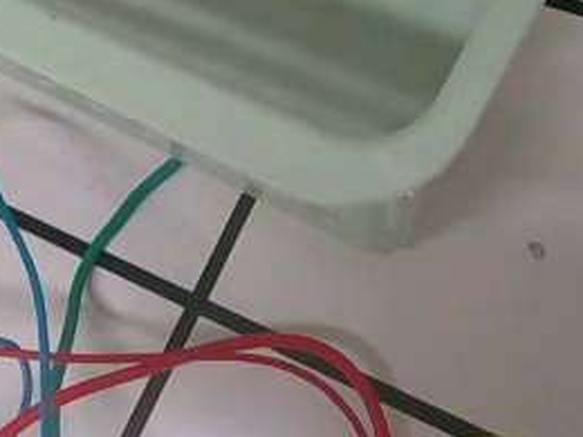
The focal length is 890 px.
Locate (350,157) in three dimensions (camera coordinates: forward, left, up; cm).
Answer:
(12.2, -0.8, 0.8)

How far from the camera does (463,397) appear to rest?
19.2cm

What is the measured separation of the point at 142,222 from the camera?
0.21 metres

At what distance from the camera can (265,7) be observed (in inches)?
8.72

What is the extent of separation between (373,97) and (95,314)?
8.2 centimetres

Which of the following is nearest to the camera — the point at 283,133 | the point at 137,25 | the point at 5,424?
the point at 283,133

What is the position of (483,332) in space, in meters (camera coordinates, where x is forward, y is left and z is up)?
(0.195, -0.039, -0.024)

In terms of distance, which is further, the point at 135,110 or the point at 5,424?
the point at 5,424

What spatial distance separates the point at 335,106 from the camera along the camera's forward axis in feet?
0.69

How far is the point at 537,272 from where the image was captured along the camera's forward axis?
0.648ft

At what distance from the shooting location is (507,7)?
0.13 meters

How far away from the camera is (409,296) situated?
19.9cm

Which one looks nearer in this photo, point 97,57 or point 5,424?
point 97,57

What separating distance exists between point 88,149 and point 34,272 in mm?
33

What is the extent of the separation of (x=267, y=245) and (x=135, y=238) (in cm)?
3.2

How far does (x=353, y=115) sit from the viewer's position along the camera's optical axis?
0.689ft

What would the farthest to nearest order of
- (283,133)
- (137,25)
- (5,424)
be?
(137,25) > (5,424) > (283,133)

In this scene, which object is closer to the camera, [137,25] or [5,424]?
[5,424]

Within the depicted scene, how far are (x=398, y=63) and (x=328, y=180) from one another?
0.10m

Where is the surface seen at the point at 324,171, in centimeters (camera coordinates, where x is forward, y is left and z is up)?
(12.2, -0.4, 0.6)

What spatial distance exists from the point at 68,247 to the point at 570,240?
0.11 metres

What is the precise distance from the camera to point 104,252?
20.9 centimetres

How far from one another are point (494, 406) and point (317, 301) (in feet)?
0.14
